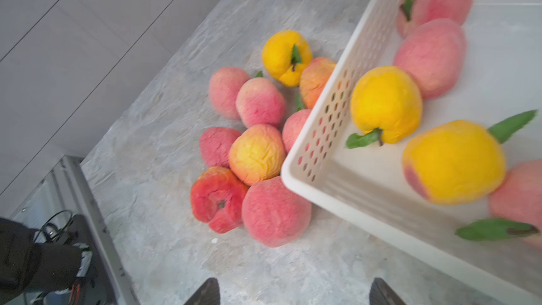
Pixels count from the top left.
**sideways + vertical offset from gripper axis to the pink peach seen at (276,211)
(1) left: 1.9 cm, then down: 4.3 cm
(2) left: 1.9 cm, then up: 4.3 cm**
1

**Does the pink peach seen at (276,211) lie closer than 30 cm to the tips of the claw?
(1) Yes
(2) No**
1

